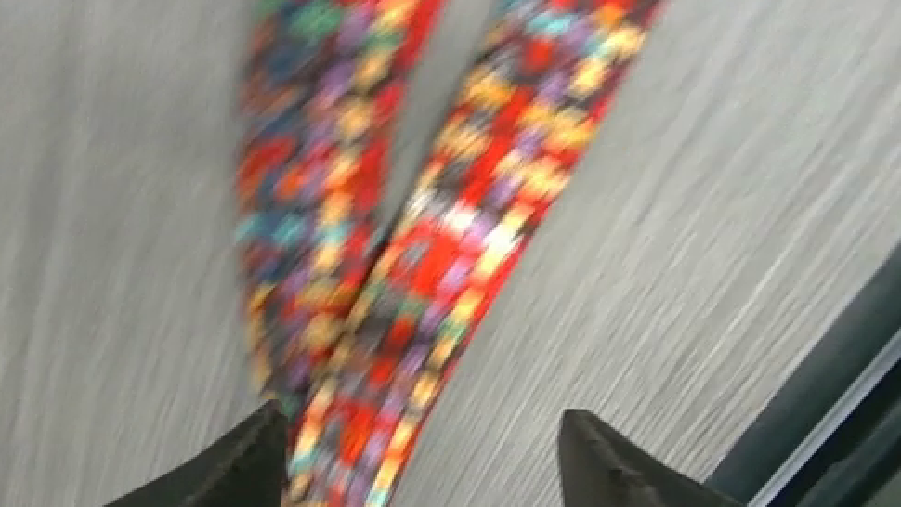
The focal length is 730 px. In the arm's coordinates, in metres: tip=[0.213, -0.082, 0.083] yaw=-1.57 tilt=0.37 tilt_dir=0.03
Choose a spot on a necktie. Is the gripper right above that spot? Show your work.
Necktie: pixel (363, 320)
Going straight down, the gripper lands at: (434, 273)
Offset right in the picture: about -0.021 m
Offset up in the picture: about -0.014 m
Picture right, in the arm's axes = (cos(yaw), sin(yaw)) = (cos(-1.57), sin(-1.57)) = (0.001, -1.000)
Picture up, in the arm's axes = (-sin(yaw), cos(yaw)) = (1.000, 0.001)
Move = offset right * picture right + offset up * picture up = -0.021 * (0.001, -1.000) + (-0.014) * (1.000, 0.001) = (-0.014, 0.021) m
Target = tip + move = (0.213, -0.082) + (-0.014, 0.021) = (0.199, -0.061) m
Distance to move = sqrt((-0.014)^2 + 0.021^2) = 0.025 m
Lined up (within 0.02 m)? 0.025 >= 0.02, so no
